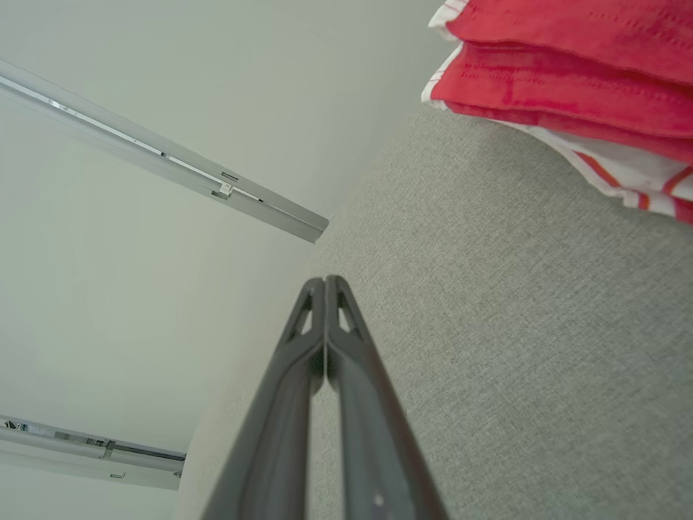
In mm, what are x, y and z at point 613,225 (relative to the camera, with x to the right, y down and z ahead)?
(117, -15, 164)

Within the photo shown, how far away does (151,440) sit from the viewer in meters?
1.207

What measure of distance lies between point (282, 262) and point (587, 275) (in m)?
0.766

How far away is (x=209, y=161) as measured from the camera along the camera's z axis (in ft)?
2.356

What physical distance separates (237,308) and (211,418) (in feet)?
1.265

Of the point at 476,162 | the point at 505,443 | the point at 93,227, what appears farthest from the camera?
the point at 93,227

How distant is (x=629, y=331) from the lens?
146mm

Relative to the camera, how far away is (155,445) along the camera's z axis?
1.230 m

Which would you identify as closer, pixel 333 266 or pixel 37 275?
pixel 333 266

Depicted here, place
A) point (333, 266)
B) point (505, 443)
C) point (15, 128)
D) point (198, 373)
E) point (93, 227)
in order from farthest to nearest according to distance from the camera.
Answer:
point (198, 373), point (93, 227), point (15, 128), point (333, 266), point (505, 443)

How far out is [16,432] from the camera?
1.070 metres

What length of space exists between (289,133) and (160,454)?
1.261 m

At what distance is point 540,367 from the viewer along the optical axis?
6.62 inches

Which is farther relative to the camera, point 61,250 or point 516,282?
point 61,250

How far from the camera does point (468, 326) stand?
8.11 inches

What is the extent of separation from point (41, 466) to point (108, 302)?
0.703m

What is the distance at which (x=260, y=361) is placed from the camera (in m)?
0.457

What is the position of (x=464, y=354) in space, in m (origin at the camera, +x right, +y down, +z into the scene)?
(0.065, 0.052, 0.201)

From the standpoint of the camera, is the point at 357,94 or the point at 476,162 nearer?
the point at 476,162

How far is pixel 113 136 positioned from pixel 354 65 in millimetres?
490

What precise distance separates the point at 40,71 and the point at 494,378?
838 millimetres

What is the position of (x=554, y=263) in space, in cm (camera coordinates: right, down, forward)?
(10.0, 0.2, 18.0)

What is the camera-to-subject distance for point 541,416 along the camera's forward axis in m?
0.161
